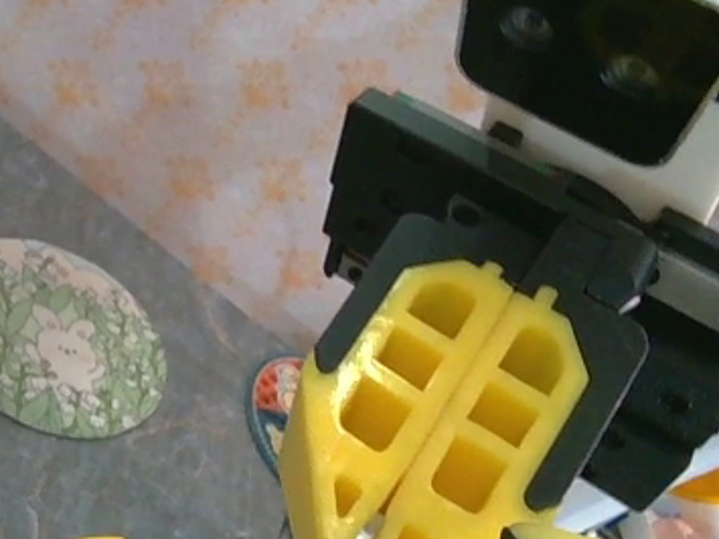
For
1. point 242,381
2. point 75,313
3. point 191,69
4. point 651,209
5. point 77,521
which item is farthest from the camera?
point 191,69

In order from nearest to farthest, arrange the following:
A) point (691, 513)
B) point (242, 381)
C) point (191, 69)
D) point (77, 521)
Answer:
point (77, 521) < point (242, 381) < point (191, 69) < point (691, 513)

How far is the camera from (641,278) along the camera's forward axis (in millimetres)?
160

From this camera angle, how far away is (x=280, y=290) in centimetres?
82.1

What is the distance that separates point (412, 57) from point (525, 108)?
569mm

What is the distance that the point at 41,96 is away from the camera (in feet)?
2.50

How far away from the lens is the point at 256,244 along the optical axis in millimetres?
801

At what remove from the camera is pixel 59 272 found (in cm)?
61.3

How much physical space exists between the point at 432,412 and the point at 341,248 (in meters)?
0.07

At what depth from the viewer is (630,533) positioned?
0.90 metres

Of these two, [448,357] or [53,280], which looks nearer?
[448,357]

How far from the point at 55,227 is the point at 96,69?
0.594 feet

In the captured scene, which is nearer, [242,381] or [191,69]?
[242,381]

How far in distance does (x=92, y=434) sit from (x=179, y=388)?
0.330ft

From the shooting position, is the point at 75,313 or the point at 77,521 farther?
the point at 75,313

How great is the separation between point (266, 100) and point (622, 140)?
2.033ft

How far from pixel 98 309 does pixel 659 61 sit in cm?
55.4

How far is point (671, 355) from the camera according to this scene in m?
0.18

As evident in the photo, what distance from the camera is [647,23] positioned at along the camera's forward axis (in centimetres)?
12.1

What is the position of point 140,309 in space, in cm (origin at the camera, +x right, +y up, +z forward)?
(-18.2, -3.3, 65.1)

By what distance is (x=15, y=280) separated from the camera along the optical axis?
57.5 cm

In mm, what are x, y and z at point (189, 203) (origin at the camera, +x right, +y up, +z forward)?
(-171, 66, 791)

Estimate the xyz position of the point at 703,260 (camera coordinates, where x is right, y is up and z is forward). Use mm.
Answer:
(72, 2, 172)
